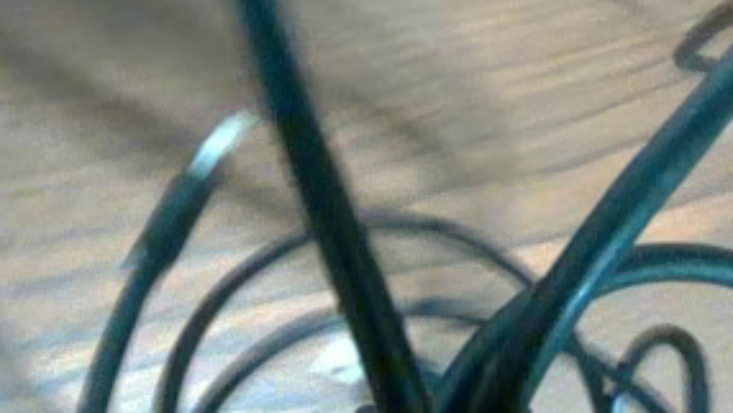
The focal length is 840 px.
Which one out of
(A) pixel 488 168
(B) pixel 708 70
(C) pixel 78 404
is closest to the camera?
(C) pixel 78 404

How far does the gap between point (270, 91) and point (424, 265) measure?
0.078m

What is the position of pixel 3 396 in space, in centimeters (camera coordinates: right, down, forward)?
(-9.9, 5.2, 24.3)

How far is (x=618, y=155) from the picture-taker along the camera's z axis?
315mm

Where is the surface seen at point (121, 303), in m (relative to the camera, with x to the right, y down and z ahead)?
(-0.071, 0.028, 0.254)

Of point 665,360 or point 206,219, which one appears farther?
point 665,360

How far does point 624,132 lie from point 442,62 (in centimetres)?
8.0

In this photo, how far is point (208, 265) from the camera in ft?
0.862

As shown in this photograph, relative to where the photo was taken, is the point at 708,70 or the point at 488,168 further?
the point at 708,70

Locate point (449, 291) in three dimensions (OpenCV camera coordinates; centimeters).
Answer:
(2.9, 2.9, 28.7)

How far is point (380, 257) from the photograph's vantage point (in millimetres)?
281

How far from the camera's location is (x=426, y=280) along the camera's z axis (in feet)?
0.936

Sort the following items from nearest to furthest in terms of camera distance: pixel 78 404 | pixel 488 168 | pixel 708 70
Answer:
pixel 78 404 → pixel 488 168 → pixel 708 70

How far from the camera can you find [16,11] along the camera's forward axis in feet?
0.826

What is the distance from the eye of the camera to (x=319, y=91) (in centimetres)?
27.9

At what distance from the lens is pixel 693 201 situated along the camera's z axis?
32.5 centimetres

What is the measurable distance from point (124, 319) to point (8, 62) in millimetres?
82

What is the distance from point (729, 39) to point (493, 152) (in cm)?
12.6

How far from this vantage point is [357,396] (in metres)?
0.274

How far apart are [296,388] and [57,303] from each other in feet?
0.246

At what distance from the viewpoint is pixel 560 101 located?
308 millimetres

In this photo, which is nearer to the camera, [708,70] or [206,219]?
[206,219]

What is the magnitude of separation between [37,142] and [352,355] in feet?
0.379
